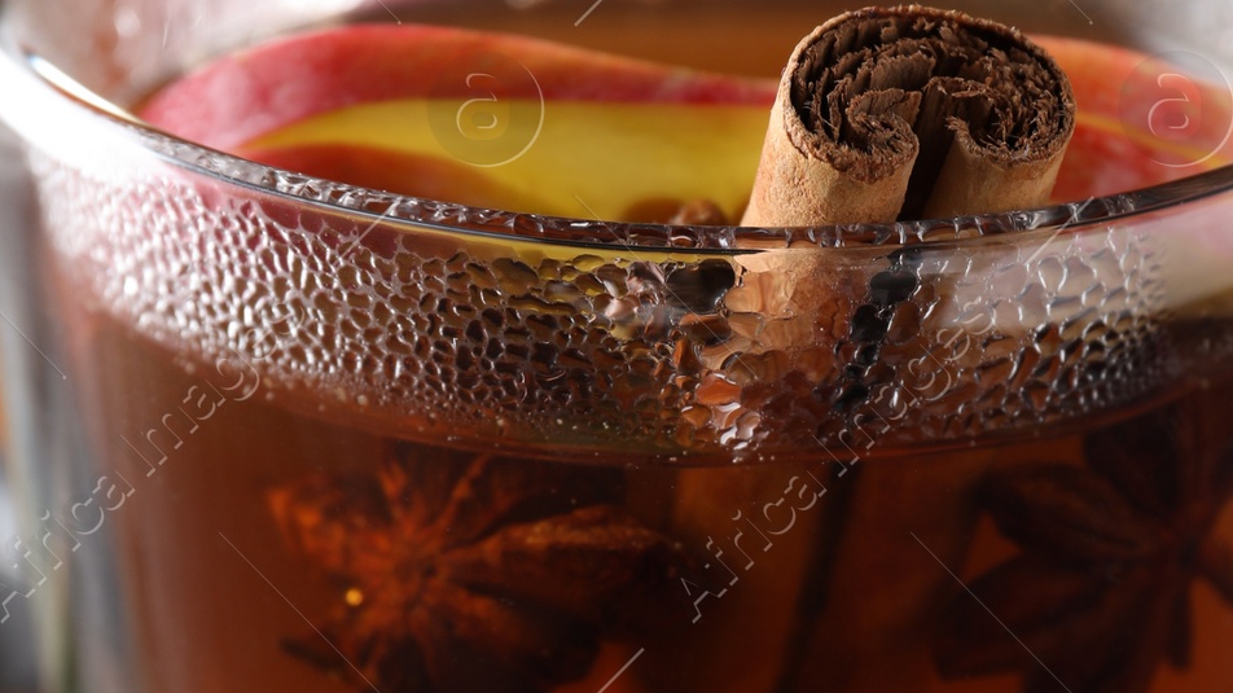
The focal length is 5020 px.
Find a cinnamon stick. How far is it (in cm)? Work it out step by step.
Position in the image: (912, 121)
Opposite edges: (763, 152), (1067, 92)
Size in the image = sqrt((1067 - 763)**2 + (152 - 92)**2) = 310 px
True size ~ 1.6 cm
Depth = focal length * true size / size in the image = 5020 * 1.6 / 310 = 25.9 cm
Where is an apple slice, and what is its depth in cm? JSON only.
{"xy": [630, 117], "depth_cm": 27.4}
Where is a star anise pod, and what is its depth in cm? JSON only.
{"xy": [1120, 543], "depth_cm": 27.4}
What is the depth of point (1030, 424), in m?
0.27
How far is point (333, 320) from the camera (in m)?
0.27
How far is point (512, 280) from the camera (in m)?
0.26
